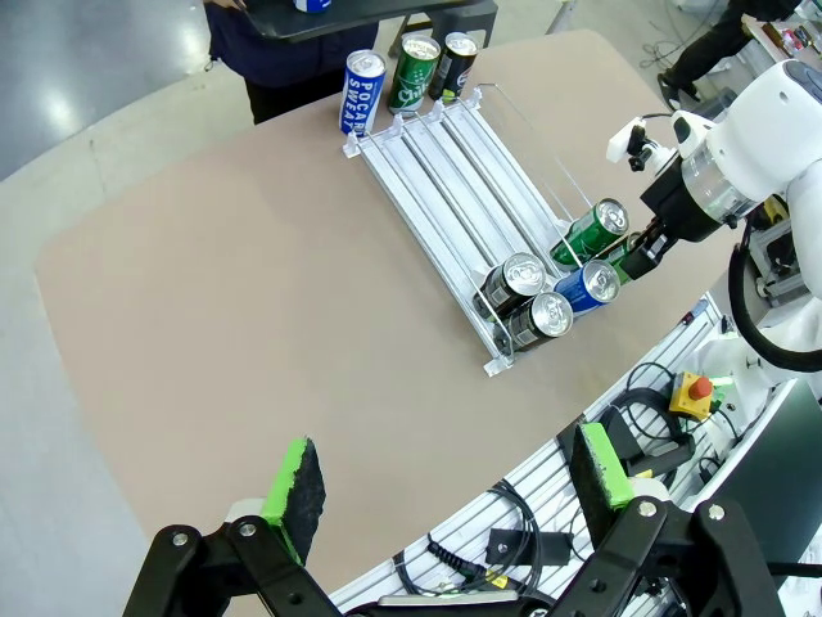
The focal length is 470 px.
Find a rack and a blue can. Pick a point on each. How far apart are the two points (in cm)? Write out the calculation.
Rack: at (469, 202), depth: about 64.9 cm
Blue can: at (592, 288), depth: about 49.7 cm
Offset in the image plane: about 17.8 cm
Depth offset = 64.9 - 49.7 = 15.2 cm
Distance = sqrt(offset in the image plane^2 + depth offset^2) = sqrt(17.8^2 + 15.2^2) = 23.4 cm
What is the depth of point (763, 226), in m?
1.780
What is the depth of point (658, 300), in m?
0.690
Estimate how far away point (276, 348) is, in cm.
54.8
